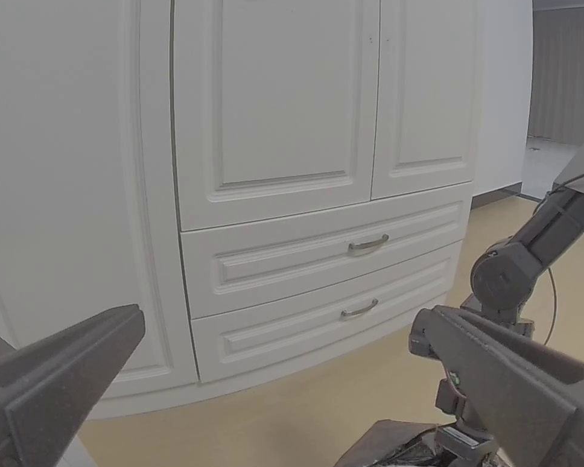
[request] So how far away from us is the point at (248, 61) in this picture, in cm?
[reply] ~44.1 centimetres
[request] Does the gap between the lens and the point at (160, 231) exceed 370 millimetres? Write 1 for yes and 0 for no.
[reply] 1
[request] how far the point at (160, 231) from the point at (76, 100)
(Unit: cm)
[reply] ~24.1 centimetres
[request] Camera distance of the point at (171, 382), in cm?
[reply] ~63.1 centimetres
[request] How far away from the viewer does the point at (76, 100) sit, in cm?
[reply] ~35.7 centimetres
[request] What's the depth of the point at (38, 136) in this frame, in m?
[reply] ~0.353 metres
